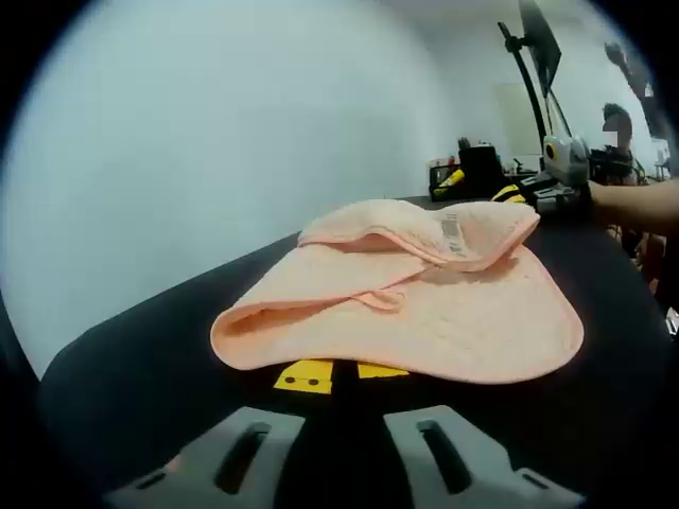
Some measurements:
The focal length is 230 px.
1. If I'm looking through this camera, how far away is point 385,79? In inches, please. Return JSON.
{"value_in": 35.5}
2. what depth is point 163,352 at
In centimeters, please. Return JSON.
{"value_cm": 14.8}
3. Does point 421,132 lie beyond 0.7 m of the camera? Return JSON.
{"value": true}
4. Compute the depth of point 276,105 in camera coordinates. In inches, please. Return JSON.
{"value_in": 20.5}
